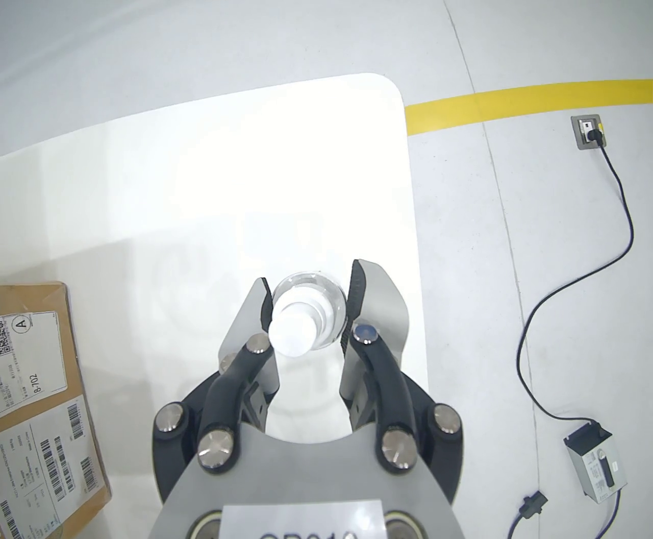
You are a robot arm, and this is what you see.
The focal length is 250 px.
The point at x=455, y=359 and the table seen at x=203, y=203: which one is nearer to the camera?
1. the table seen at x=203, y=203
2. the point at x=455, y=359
1.

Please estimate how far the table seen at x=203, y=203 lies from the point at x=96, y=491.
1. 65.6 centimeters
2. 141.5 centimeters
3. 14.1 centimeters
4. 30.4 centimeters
4.

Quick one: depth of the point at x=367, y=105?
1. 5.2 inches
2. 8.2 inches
2.

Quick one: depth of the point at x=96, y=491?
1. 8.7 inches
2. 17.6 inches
1.

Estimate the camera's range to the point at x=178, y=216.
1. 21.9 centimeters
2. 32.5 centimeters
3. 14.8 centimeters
1.

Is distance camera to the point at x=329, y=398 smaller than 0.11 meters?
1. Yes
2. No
2.

